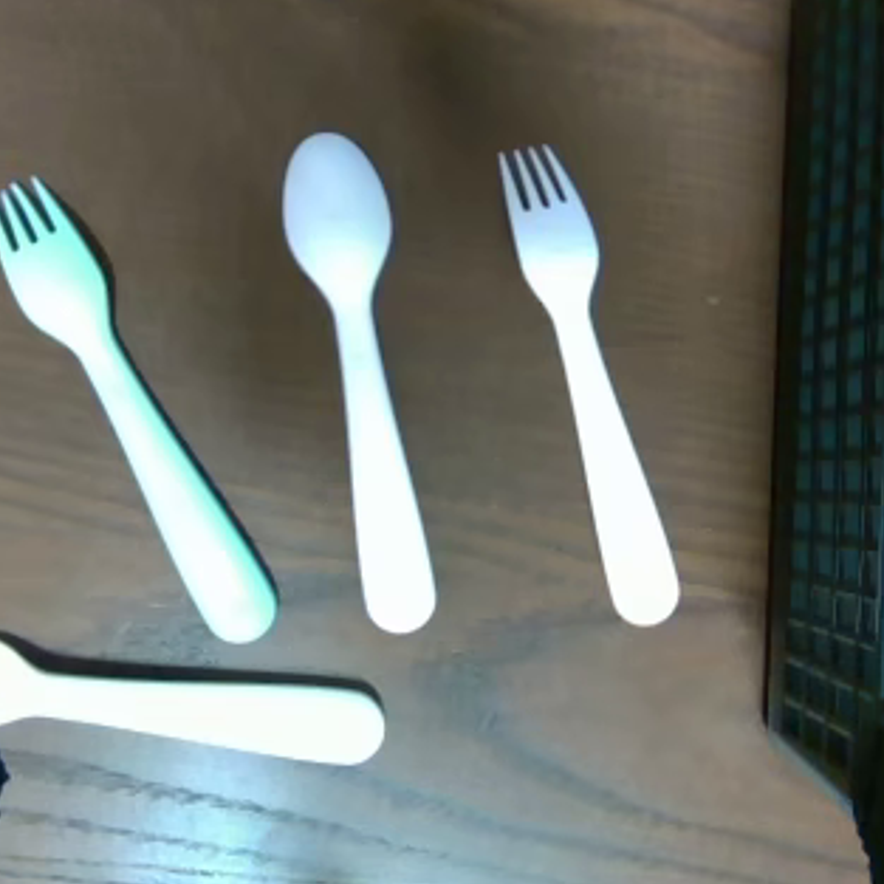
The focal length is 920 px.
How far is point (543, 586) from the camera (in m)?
0.294
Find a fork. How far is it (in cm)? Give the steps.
Position in the image: (549, 216)
Opposite edges: (531, 152), (659, 620)
Size in pixels = √((659 − 531)² + (620 − 152)²) = 485 px
True size ≈ 15.8 cm
Depth = focal length × true size / size in pixels = 920 × 15.8 / 485 = 30.0 cm
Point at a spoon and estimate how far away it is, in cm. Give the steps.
Position in the image: (334, 201)
Opposite edges: (319, 133), (418, 626)
Size in pixels = √((418 − 319)² + (626 − 133)²) = 503 px
True size ≈ 16.0 cm
Depth = focal length × true size / size in pixels = 920 × 16.0 / 503 = 29.3 cm
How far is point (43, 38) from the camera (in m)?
0.291
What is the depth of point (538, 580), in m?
0.294
